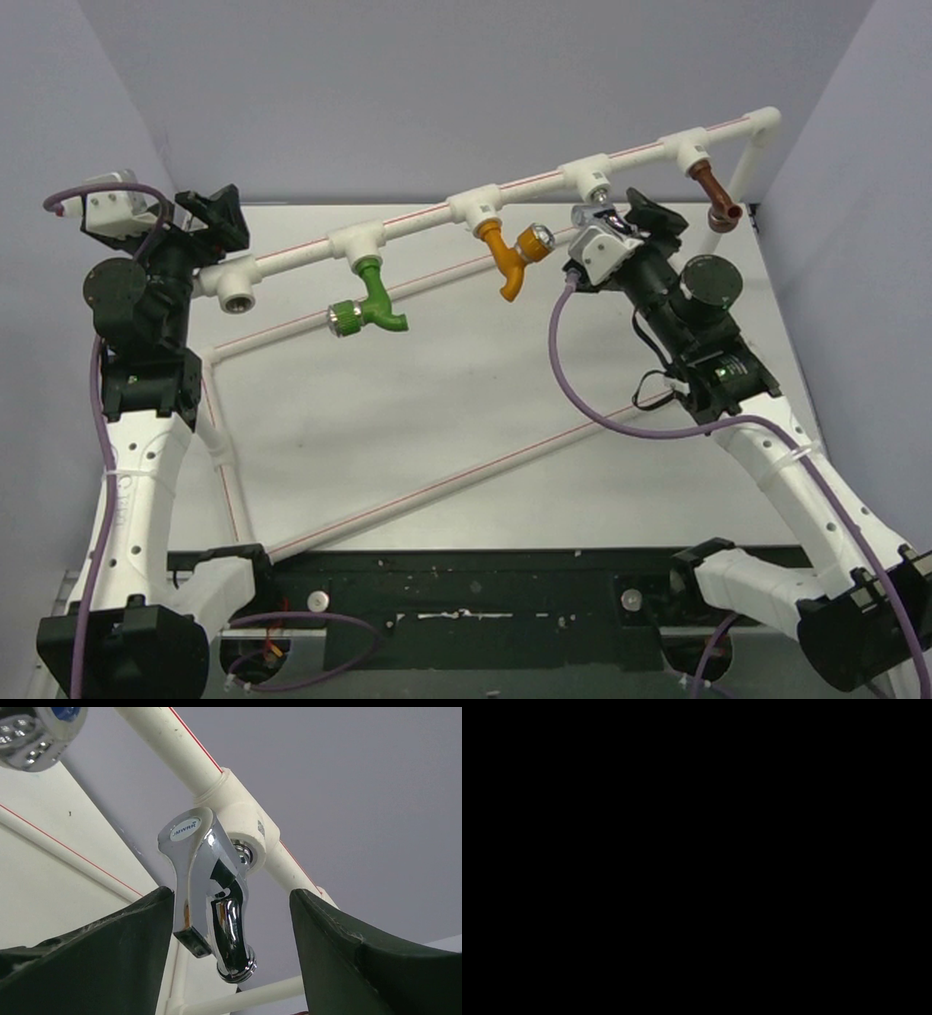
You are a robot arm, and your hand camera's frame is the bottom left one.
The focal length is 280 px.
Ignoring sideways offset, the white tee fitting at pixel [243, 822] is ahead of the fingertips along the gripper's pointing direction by 2 in.
